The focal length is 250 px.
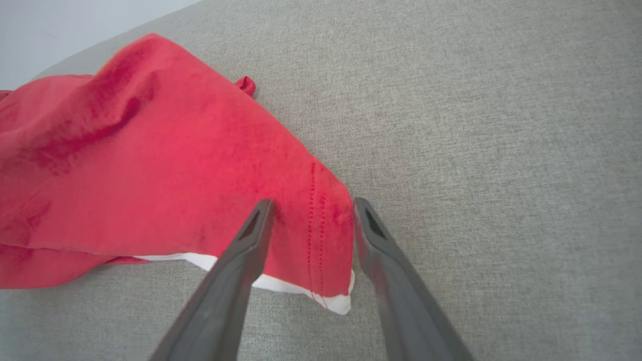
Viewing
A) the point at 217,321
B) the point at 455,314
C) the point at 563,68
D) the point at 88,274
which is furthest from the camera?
the point at 88,274

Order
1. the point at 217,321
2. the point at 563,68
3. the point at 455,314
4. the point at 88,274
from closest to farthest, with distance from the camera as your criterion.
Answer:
the point at 217,321 < the point at 455,314 < the point at 563,68 < the point at 88,274

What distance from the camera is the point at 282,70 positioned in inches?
7.47

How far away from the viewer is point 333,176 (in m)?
0.123

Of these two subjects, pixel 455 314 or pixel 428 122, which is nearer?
pixel 455 314

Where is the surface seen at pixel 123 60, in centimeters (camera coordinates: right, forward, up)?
(-11.1, 12.9, 7.8)

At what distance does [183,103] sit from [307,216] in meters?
0.093

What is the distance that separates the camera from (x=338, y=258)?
0.374 ft

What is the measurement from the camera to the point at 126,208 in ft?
0.465

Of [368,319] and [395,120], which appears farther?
[395,120]

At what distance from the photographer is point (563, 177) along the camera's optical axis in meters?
0.115

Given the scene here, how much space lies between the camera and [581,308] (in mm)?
100

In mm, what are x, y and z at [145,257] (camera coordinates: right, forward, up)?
(-114, 154, -37)

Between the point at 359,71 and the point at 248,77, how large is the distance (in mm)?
84

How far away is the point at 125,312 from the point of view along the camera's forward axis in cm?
15.7

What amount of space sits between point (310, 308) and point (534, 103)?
16.6 centimetres

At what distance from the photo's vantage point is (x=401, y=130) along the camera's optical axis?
0.145 m

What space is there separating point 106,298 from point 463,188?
0.241m

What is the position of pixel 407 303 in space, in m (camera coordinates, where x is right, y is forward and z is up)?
(0.022, 0.064, -0.027)

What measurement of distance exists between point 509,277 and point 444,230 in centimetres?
3.4

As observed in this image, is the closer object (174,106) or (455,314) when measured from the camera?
(455,314)

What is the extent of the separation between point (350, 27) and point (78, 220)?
23.6 centimetres

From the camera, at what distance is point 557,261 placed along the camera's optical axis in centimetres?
10.7
